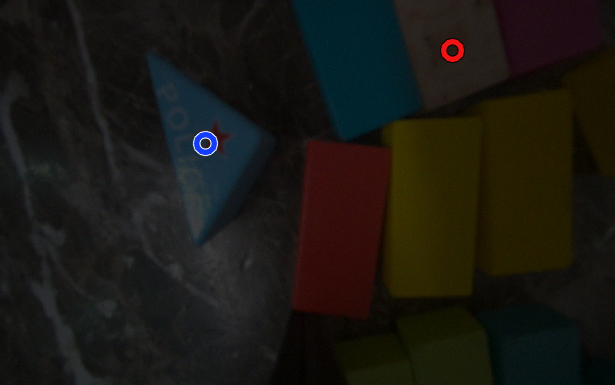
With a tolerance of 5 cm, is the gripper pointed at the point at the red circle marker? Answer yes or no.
No
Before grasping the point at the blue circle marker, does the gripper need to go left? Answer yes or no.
Yes
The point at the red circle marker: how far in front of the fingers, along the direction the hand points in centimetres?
2.0 cm
